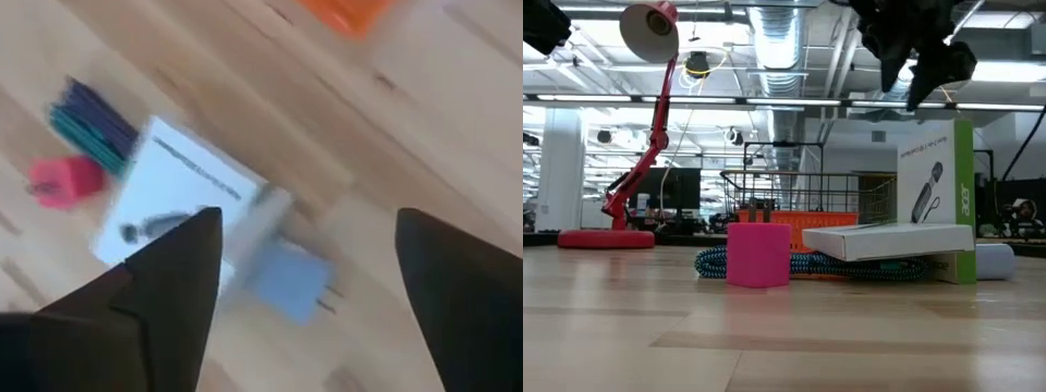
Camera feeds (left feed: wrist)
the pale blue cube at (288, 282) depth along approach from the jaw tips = 141 millimeters
